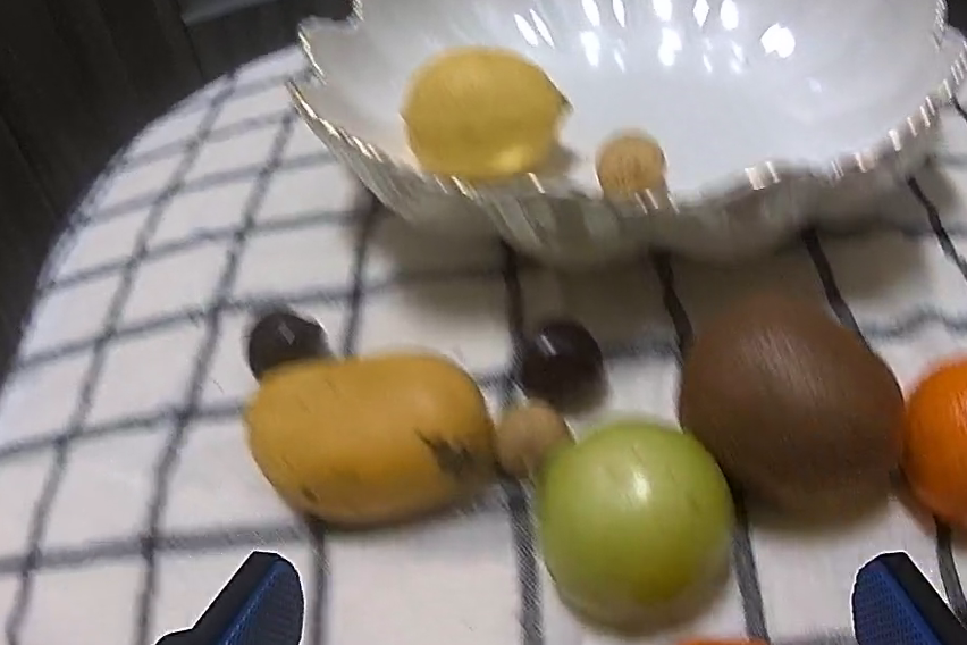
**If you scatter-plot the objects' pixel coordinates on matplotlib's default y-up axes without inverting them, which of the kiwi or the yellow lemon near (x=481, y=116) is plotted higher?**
the kiwi

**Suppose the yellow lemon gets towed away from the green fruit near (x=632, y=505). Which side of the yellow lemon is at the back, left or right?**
right

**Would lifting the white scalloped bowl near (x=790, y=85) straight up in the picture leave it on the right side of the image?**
yes

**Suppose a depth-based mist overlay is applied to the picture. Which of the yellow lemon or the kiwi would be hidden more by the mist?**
the yellow lemon

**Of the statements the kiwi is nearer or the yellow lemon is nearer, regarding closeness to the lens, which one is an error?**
the yellow lemon is nearer

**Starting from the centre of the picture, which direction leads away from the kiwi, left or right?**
left

